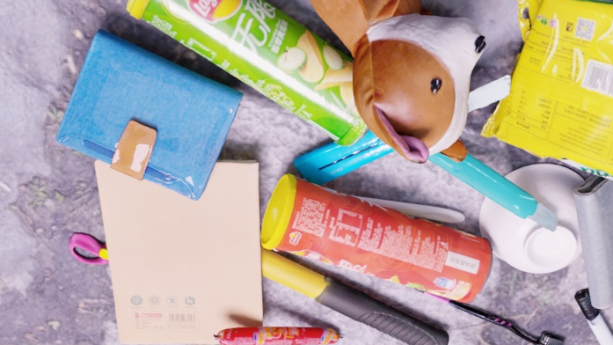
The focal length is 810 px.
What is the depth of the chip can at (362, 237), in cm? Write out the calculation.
Edges: (265, 208), (490, 270)
True size across the view ≈ 22.2 cm
Size in pixels = sqrt((490 - 265)^2 + (270 - 208)^2) = 233 px
Depth = focal length * true size / size in pixels = 810 * 22.2 / 233 = 77.2 cm
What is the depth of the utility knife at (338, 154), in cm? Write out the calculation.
Edges: (300, 173), (508, 89)
True size across the view ≈ 20.2 cm
Size in pixels = sqrt((508 - 300)^2 + (173 - 89)^2) = 224 px
Depth = focal length * true size / size in pixels = 810 * 20.2 / 224 = 73.0 cm
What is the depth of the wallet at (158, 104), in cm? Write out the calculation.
Edges: (75, 84), (223, 146)
True size across the view ≈ 13.8 cm
Size in pixels = sqrt((223 - 75)^2 + (146 - 84)^2) = 160 px
Depth = focal length * true size / size in pixels = 810 * 13.8 / 160 = 69.9 cm
